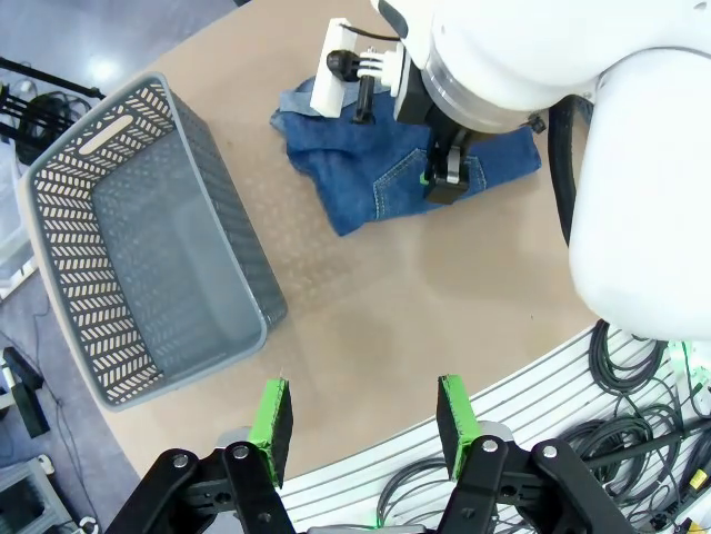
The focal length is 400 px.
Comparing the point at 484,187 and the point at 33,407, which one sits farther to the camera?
the point at 33,407

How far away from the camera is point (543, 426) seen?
594 millimetres

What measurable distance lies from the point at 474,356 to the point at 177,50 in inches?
22.33

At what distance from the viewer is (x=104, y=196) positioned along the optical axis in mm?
475

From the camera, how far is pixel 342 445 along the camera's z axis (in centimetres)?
47.0

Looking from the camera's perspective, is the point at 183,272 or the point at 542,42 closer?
the point at 542,42

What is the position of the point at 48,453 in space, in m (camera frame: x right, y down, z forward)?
(-1.608, 0.967, 1.502)

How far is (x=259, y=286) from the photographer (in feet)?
1.271

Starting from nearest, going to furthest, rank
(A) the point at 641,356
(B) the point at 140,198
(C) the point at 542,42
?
(C) the point at 542,42, (B) the point at 140,198, (A) the point at 641,356

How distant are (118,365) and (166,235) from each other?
0.568ft

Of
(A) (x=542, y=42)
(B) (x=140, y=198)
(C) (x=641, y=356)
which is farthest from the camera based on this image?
(C) (x=641, y=356)

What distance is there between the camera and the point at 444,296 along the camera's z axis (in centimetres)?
45.6

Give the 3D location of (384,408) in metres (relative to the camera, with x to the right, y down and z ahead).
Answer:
(0.037, 0.168, 0.465)

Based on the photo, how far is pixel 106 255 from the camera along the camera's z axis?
47.0 cm

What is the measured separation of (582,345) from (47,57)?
8.074 feet

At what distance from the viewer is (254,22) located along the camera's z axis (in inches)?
18.06

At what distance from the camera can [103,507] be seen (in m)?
1.491

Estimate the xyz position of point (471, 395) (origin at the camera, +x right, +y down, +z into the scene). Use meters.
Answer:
(0.141, 0.152, 0.455)

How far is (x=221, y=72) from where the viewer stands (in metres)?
0.464

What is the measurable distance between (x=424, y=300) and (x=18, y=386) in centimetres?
207.9

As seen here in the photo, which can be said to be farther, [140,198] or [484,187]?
[140,198]

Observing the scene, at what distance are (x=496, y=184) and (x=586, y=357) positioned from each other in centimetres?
37.1

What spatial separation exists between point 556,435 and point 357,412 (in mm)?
384
